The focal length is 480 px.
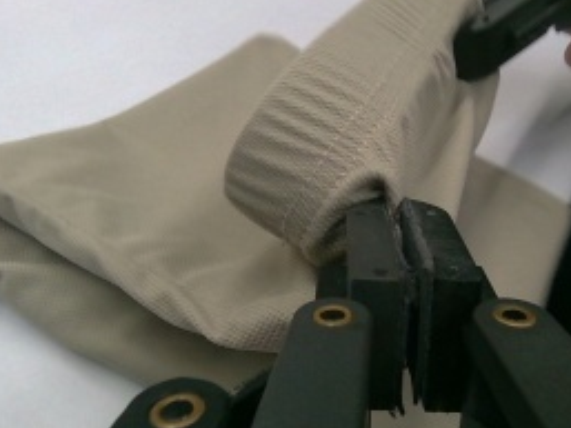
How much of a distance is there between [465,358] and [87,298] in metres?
0.134

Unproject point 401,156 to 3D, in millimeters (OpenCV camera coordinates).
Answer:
(30, -15, 122)

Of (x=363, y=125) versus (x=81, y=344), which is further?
(x=81, y=344)

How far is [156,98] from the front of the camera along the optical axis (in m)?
0.262

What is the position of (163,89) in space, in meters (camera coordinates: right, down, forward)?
(-0.064, -0.066, 0.270)

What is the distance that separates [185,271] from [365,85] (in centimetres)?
8.8

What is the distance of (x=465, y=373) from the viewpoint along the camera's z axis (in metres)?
0.075

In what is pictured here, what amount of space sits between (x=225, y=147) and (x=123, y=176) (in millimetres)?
47

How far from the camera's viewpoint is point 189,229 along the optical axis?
0.191 meters

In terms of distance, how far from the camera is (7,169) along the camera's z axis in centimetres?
20.3

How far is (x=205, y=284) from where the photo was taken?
0.548 feet

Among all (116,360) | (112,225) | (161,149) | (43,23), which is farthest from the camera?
(43,23)

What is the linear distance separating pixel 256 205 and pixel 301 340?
61 millimetres

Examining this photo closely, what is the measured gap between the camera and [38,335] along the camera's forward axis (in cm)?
16.6

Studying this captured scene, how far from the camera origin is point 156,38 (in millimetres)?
313

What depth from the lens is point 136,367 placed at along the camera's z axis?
5.93 inches

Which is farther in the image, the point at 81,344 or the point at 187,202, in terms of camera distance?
the point at 187,202

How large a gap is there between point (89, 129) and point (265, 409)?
8.35 inches

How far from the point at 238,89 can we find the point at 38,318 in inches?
6.09

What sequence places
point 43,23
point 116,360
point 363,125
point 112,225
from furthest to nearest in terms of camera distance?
1. point 43,23
2. point 112,225
3. point 116,360
4. point 363,125

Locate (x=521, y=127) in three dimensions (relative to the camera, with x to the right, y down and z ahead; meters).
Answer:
(0.130, -0.048, 0.255)

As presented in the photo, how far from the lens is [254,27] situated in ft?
1.083

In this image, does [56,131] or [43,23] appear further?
[43,23]
